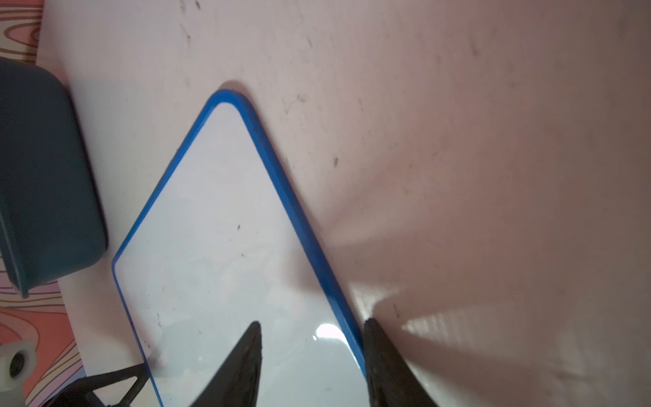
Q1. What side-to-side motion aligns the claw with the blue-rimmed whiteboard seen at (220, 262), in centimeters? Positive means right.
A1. -6.2

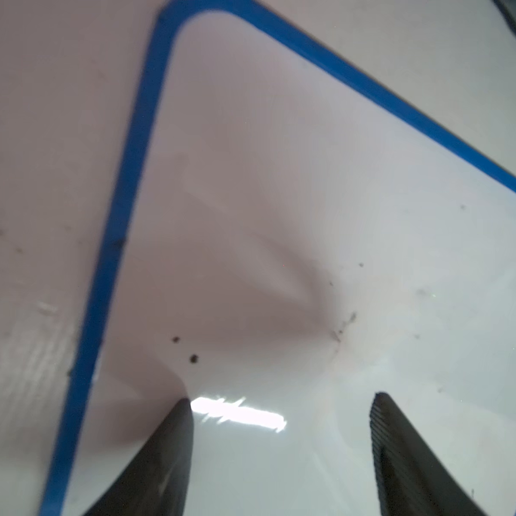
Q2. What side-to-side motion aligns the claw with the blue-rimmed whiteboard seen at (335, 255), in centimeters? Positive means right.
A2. +2.5

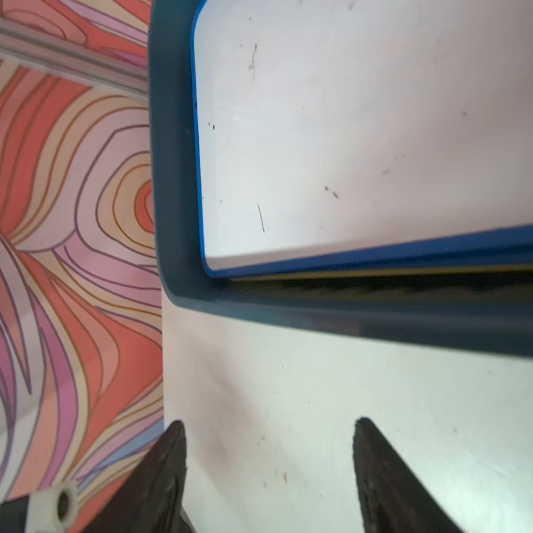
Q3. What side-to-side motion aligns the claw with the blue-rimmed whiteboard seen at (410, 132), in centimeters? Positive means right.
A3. +5.3

